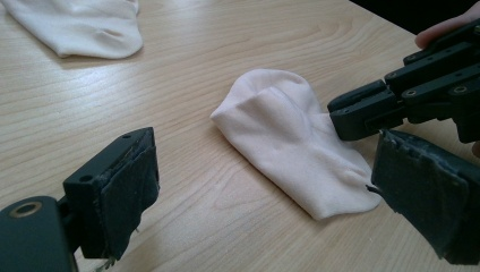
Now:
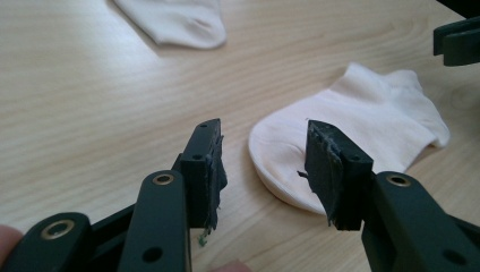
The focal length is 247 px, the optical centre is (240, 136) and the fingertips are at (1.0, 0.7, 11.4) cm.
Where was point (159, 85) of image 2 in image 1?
[58, 98]
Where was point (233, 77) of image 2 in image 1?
[147, 84]
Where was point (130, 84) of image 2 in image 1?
[23, 99]
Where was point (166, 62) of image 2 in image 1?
[70, 74]
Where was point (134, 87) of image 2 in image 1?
[27, 102]
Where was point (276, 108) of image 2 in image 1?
[194, 110]
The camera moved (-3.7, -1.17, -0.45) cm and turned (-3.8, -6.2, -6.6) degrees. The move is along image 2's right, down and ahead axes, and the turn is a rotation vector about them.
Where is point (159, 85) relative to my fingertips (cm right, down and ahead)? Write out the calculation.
Match in image 1: (58, 98)
Lens distortion: small
Corrected for the turn = (58, 98) rotated by (3.8, 6.2, 6.6) degrees = (100, 66)
Disparity in x = 100 - 159 = -59 px
Pixels from centre = 100 - 240 = -140 px
Depth = (focal length · move right - pixels from centre · move ahead) / disparity = (247 · (-3.7) - (-140) · (-0.45)) / (-59) = (-913.9 - 63) / (-59) = -976.9 / (-59) = 16.6 cm
Right of the camera = (x - centre x) · depth / focal length = (159 - 240) · 16.6 / 247 = -5.4 cm
Down from the camera = (y - centre y) · depth / focal length = (85 - 136) · 16.6 / 247 = -3.4 cm
From the fingertips = (right, down, depth) - fingertips = (-5.4, -3.4, 16.6) - (1.0, 0.7, 11.4) = (-6.4, -4.1, 5.2) cm
Between the fingers? no
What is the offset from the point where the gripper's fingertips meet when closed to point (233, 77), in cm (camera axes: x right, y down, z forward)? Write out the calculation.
Match in image 1: (147, 84)
Lens distortion: small
Corrected for the turn = (147, 84) rotated by (3.8, 6.2, 6.6) degrees = (182, 60)
Disparity in x = 182 - 233 = -51 px
Pixels from centre = 182 - 240 = -58 px
Depth = (focal length · move right - pixels from centre · move ahead) / disparity = (247 · (-3.7) - (-58) · (-0.45)) / (-51) = (-913.9 - 26.1) / (-51) = -940 / (-51) = 18.4 cm
Right of the camera = (x - centre x) · depth / focal length = (233 - 240) · 18.4 / 247 = -0.5 cm
Down from the camera = (y - centre y) · depth / focal length = (77 - 136) · 18.4 / 247 = -4.4 cm
From the fingertips = (right, down, depth) - fingertips = (-0.5, -4.4, 18.4) - (1.0, 0.7, 11.4) = (-1.5, -5.1, 7.0) cm
Between the fingers? no
